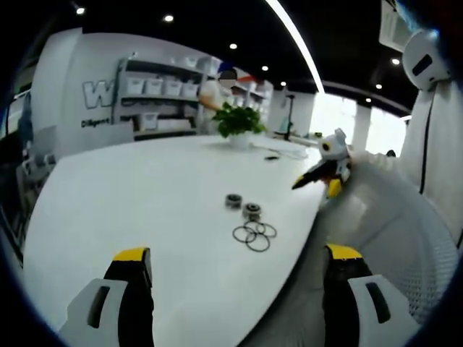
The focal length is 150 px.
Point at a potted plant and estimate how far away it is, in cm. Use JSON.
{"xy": [239, 120], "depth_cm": 91.7}
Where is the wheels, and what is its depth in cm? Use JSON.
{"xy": [252, 210], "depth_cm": 32.1}
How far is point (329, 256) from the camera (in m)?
0.08
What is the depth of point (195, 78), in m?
2.50
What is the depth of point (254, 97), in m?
3.92
